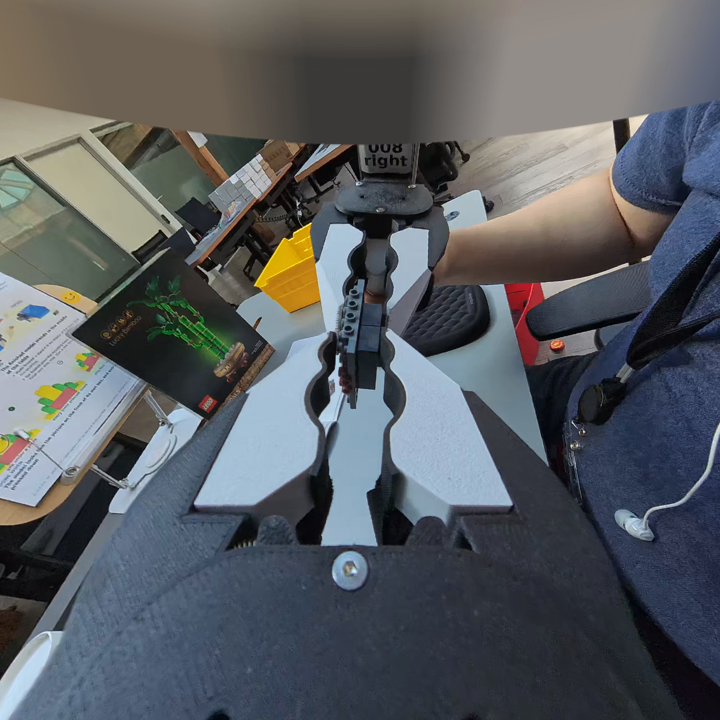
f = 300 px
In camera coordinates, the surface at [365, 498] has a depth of 0.32 meters.
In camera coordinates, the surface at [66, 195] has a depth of 3.84 meters.
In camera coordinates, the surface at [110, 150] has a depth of 4.46 meters.
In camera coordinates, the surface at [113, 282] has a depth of 4.08 meters.
